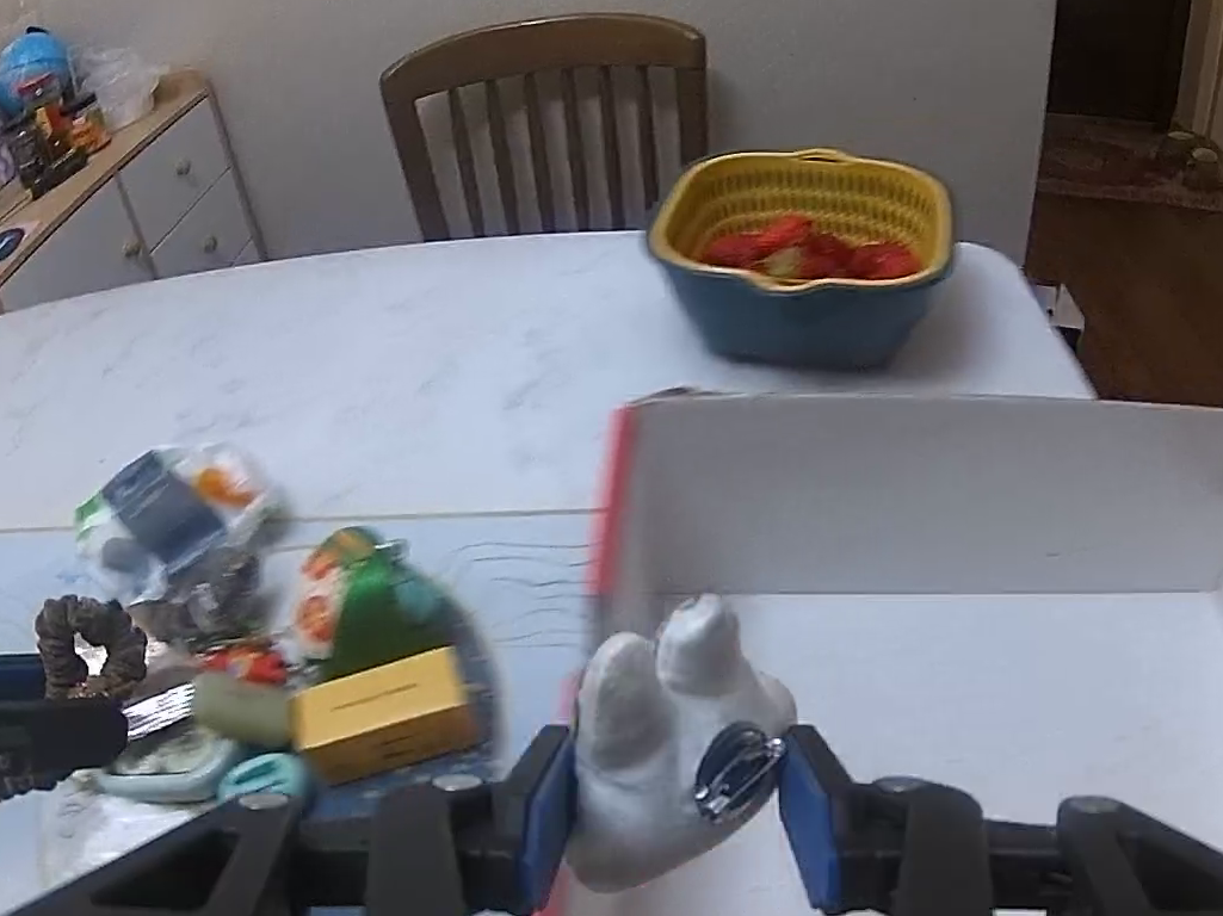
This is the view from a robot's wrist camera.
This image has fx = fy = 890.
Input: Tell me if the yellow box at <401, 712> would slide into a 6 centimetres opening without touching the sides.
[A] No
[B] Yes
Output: [B]
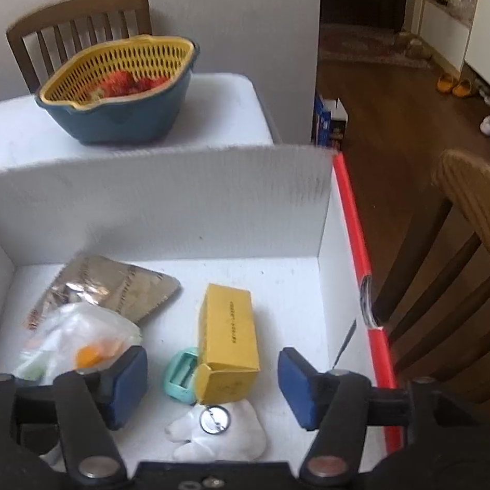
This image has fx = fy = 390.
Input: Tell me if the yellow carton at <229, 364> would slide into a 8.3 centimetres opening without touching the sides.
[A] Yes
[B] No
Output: [A]
